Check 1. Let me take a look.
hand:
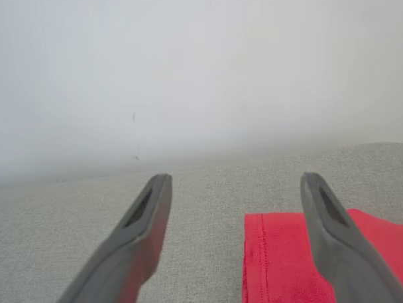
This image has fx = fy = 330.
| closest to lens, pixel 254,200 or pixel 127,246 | pixel 127,246 |
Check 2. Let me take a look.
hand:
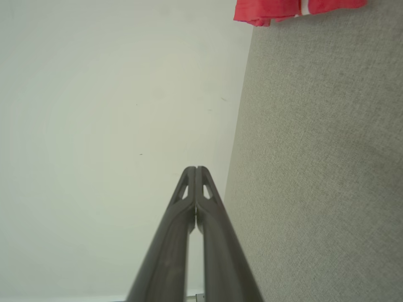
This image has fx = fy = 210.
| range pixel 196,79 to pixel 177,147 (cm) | 19.0 |
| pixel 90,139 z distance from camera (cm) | 53.4 |
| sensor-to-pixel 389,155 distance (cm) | 11.7 |
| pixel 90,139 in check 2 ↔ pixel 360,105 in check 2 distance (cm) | 56.1 |
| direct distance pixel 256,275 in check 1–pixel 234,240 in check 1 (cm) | 7.8 |
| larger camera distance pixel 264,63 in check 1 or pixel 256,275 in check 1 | pixel 264,63 in check 1 |
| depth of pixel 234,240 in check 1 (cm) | 33.4 |
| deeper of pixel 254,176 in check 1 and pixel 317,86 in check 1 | pixel 317,86 in check 1 |
